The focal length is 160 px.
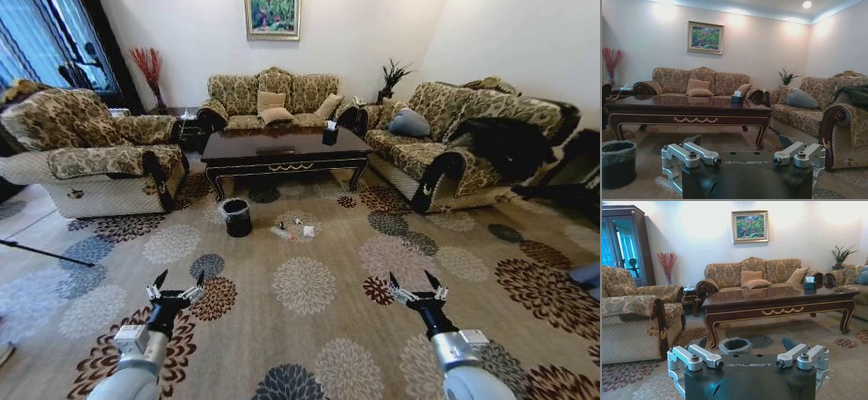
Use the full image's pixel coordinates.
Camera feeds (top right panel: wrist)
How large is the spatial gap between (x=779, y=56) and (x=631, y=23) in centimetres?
341.2

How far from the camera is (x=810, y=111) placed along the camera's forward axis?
7.228 ft

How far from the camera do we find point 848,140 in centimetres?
150.5

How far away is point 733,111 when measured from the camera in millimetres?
1799

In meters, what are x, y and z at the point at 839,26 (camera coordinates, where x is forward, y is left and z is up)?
(3.244, -2.147, 1.503)

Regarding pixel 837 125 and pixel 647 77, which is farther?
pixel 647 77

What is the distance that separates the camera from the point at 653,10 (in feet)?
11.192

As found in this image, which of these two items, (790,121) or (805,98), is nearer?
(790,121)

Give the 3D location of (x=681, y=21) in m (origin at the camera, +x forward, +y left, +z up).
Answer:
(3.541, 1.129, 1.742)

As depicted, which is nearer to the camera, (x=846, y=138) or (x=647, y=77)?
(x=846, y=138)

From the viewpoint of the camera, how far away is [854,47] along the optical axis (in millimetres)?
2901

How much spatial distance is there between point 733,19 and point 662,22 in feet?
5.133

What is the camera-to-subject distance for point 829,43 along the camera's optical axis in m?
3.495

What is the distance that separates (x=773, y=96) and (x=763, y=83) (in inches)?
52.14

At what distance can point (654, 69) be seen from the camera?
10.898 feet

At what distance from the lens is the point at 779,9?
3.846 m

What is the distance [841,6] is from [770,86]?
213.6 centimetres

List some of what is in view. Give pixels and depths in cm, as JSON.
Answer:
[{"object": "trash bin", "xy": [618, 163], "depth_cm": 112.4}]
